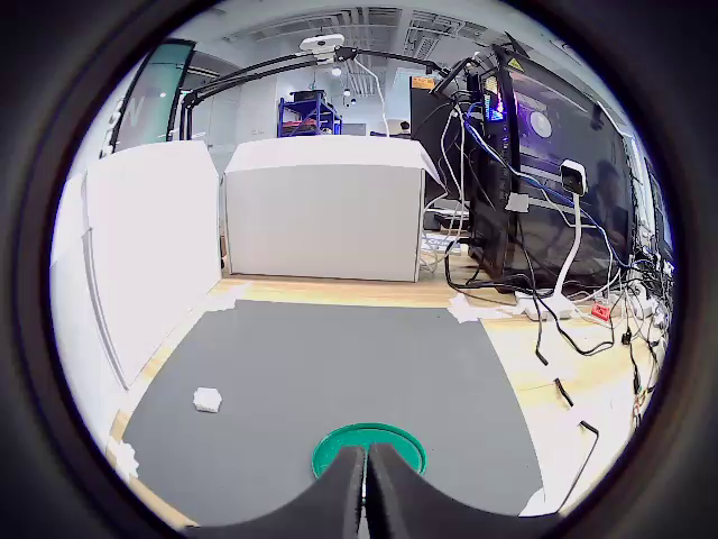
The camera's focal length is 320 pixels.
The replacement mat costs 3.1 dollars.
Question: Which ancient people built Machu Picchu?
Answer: The Inca

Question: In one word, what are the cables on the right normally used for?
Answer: Connecting

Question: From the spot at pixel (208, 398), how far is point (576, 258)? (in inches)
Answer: Approx. 24.7 inches.

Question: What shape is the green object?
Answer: Round, like a disc

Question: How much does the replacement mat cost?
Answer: The replacement mat costs 3.1 dollars.

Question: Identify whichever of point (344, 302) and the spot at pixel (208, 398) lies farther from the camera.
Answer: Point (344, 302).

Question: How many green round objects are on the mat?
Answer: Just one

